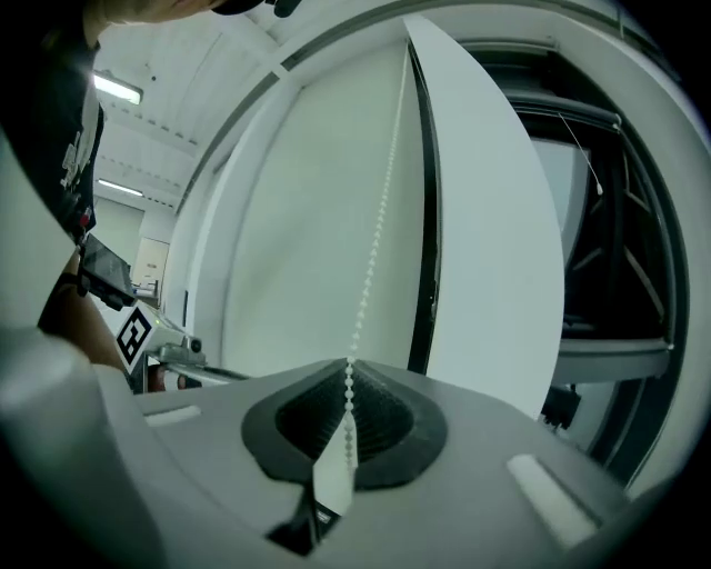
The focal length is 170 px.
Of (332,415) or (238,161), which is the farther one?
(238,161)

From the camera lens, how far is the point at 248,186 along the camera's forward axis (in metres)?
0.620

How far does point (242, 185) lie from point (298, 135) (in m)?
0.322

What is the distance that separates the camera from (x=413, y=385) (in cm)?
7.3

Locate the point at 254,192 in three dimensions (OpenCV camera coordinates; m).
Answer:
(-0.438, -0.384, 0.623)

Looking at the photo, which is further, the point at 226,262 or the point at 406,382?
the point at 226,262

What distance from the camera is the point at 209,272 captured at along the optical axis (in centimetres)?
52.9

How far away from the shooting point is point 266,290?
0.403m

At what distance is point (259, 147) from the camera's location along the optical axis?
62.2 centimetres

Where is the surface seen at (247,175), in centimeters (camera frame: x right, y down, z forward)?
(-48.6, -47.5, 60.6)

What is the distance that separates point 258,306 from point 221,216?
0.450 metres

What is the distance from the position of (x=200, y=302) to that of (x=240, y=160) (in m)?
0.631

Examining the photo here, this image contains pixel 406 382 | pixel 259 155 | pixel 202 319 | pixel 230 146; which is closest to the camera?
pixel 406 382

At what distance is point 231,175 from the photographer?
549 millimetres

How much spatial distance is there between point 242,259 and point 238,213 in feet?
0.785

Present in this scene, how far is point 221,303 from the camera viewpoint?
1.877 ft

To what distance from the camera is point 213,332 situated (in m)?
0.542
